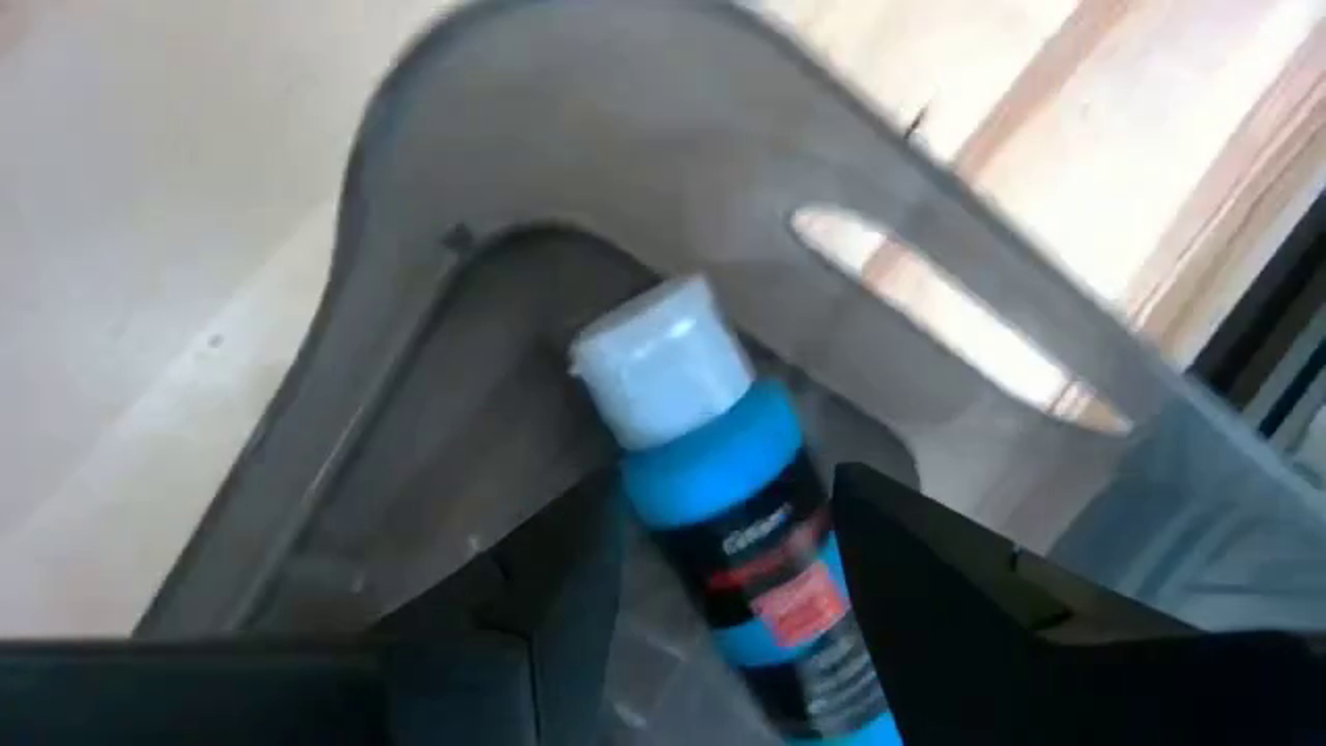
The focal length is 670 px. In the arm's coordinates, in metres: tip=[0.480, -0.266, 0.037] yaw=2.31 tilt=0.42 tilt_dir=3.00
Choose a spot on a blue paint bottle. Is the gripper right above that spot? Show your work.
Blue paint bottle: pixel (713, 517)
Going straight down, the gripper lands at: (741, 487)
Offset right in the image ≈ -0.005 m
Offset up in the image ≈ -0.005 m
Image right, in the arm's axes = (cos(yaw), sin(yaw)) = (cos(2.31), sin(2.31)) = (-0.674, 0.739)
Image up, in the arm's axes = (-sin(yaw), cos(yaw)) = (-0.739, -0.674)
Move = offset right × image right + offset up × image up = -0.005 × (-0.674, 0.739) + (-0.005) × (-0.739, -0.674) = (0.007, 0.000) m
Goal = tip + move = (0.480, -0.266) + (0.007, 0.000) = (0.487, -0.266) m
Distance to move = √(0.007² + 0.000²) = 0.007 m
Lined up (within 0.02 m)? 0.007 < 0.02, so yes
